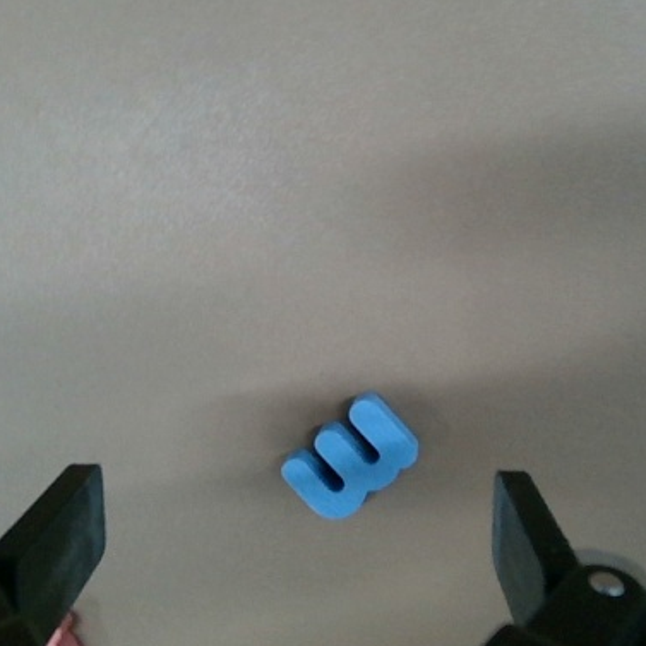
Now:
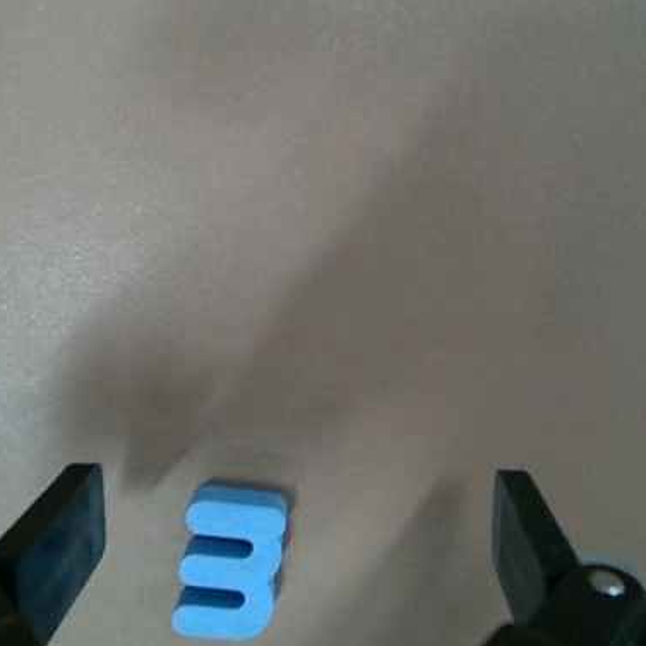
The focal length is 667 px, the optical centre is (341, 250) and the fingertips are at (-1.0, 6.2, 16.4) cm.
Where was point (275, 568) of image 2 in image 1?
[381, 485]
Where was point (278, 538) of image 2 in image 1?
[400, 467]
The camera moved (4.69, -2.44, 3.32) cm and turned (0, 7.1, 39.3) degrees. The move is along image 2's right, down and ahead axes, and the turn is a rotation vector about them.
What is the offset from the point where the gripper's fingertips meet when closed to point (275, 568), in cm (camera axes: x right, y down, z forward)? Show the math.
Match in image 1: (381, 485)
Lens distortion: small
With the camera's turn undone = (381, 485) rotated by (0, -7.1, -39.3) degrees = (443, 431)
Parallax in x = 443 − 275 = 168 px
Pixels from centre = 443 − 341 = 102 px
Depth = (focal length × move right − pixels from centre × move ahead) / parallax = (667 × 4.69 − 102 × 3.32) / 168 = (3128.23 − 338.64) / 168 = 2789.59 / 168 = 16.6 cm
Right of the camera = (x − centre x) × depth / focal length = (275 − 341) × 16.6 / 667 = -1.6 cm
Down from the camera = (y − centre y) × depth / focal length = (568 − 250) × 16.6 / 667 = 7.9 cm
Offset = (right, down, depth) − fingertips = (-1.6, 7.9, 16.6) − (-1.0, 6.2, 16.4) = (-0.6, 1.7, 0.2) cm
Between the fingers? maybe
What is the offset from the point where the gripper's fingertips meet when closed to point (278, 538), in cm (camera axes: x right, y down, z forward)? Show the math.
Match in image 1: (400, 467)
Lens distortion: small
With the camera's turn undone = (400, 467) rotated by (0, -7.1, -39.3) degrees = (446, 405)
Parallax in x = 446 − 278 = 168 px
Pixels from centre = 446 − 341 = 105 px
Depth = (focal length × move right − pixels from centre × move ahead) / parallax = (667 × 4.69 − 105 × 3.32) / 168 = (3128.23 − 348.6) / 168 = 2779.63 / 168 = 16.5 cm
Right of the camera = (x − centre x) × depth / focal length = (278 − 341) × 16.5 / 667 = -1.6 cm
Down from the camera = (y − centre y) × depth / focal length = (538 − 250) × 16.5 / 667 = 7.1 cm
Offset = (right, down, depth) − fingertips = (-1.6, 7.1, 16.5) − (-1.0, 6.2, 16.4) = (-0.6, 0.9, 0.1) cm
Between the fingers? yes
